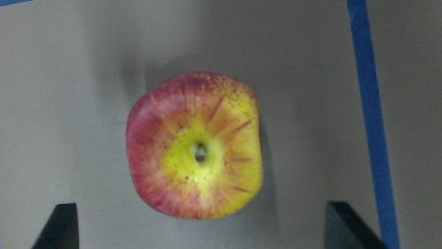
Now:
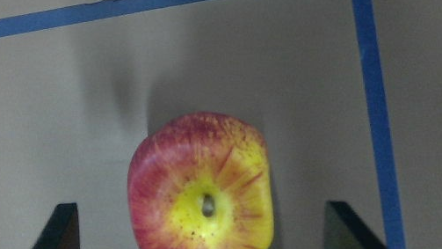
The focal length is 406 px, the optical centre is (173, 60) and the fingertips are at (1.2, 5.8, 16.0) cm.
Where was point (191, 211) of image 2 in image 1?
[185, 158]
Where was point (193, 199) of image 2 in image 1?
[187, 147]
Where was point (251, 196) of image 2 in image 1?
[240, 142]
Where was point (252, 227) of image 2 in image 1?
[241, 170]
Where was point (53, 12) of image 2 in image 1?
out of view
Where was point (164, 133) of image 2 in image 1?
[160, 87]
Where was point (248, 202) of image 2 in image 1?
[237, 147]
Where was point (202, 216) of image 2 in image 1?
[195, 161]
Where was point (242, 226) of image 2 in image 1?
[231, 169]
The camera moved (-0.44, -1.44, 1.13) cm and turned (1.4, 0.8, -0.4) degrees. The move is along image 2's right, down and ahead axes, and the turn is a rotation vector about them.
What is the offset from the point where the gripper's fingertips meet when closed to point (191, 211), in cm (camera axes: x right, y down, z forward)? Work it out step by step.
In image 1: (185, 158)
Lens distortion: small
Without the rotation = (185, 158) rotated by (-1.4, -0.8, 0.4) degrees = (179, 169)
Parallax in y = 169 - 211 = -42 px
Pixels from centre = 169 - 60 = 109 px
Depth = (focal length * move down - pixels from centre * move ahead) / parallax = (406 * (-1.44) - 109 * 1.13) / (-42) = (-584.64 - 123.17) / (-42) = -707.81 / (-42) = 16.9 cm
Right of the camera = (x - centre x) * depth / focal length = (191 - 173) * 16.9 / 406 = 0.7 cm
Down from the camera = (y - centre y) * depth / focal length = (211 - 60) * 16.9 / 406 = 6.3 cm
Offset = (right, down, depth) - fingertips = (0.7, 6.3, 16.9) - (1.2, 5.8, 16.0) = (-0.5, 0.5, 0.9) cm
Between the fingers? maybe
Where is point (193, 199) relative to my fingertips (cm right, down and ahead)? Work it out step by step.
In image 1: (187, 147)
Lens distortion: small
Without the rotation = (187, 147) rotated by (-1.4, -0.8, 0.4) degrees = (181, 157)
Parallax in y = 157 - 199 = -42 px
Pixels from centre = 157 - 60 = 97 px
Depth = (focal length * move down - pixels from centre * move ahead) / parallax = (406 * (-1.44) - 97 * 1.13) / (-42) = (-584.64 - 109.61) / (-42) = -694.25 / (-42) = 16.5 cm
Right of the camera = (x - centre x) * depth / focal length = (193 - 173) * 16.5 / 406 = 0.8 cm
Down from the camera = (y - centre y) * depth / focal length = (199 - 60) * 16.5 / 406 = 5.6 cm
Offset = (right, down, depth) - fingertips = (0.8, 5.6, 16.5) - (1.2, 5.8, 16.0) = (-0.4, -0.2, 0.5) cm
Between the fingers? yes
